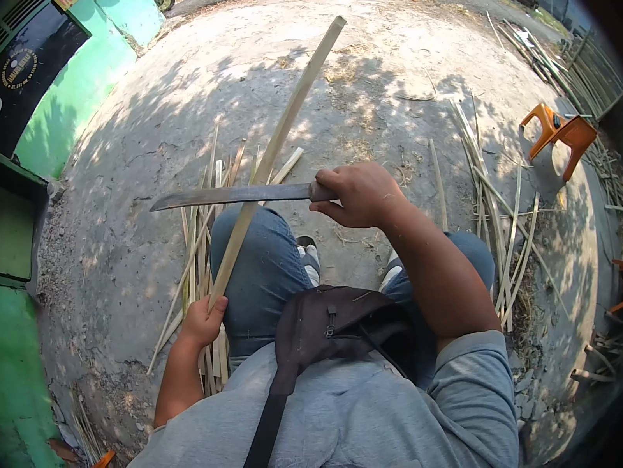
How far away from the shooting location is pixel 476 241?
348mm

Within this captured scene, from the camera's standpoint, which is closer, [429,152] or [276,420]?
[276,420]

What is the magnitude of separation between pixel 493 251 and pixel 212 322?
3.164 feet

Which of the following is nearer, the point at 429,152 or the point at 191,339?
the point at 191,339

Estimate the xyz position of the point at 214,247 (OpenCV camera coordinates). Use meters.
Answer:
(-0.177, 0.025, 0.413)

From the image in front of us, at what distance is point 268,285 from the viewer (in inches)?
15.74

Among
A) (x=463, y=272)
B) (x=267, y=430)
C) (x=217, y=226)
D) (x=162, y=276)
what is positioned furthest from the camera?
(x=162, y=276)

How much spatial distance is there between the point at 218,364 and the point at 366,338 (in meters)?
0.61

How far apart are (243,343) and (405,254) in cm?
32.0

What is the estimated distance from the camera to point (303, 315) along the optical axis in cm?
33.4

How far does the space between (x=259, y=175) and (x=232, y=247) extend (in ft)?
0.41

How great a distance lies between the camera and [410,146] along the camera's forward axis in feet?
2.86

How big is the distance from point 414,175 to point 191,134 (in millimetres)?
1012

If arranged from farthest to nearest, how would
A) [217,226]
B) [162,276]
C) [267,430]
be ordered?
1. [162,276]
2. [217,226]
3. [267,430]

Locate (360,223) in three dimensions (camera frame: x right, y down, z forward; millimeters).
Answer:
(70, -15, 340)

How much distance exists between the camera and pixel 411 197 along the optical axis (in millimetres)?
819

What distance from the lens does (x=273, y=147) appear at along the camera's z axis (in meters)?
0.36

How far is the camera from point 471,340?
0.24 meters

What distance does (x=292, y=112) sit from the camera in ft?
1.18

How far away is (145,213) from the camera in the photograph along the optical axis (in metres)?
0.85

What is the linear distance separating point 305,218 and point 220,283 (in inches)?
19.09

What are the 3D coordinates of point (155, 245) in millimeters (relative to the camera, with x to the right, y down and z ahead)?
(-620, 43, 810)

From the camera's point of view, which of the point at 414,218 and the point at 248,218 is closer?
the point at 414,218
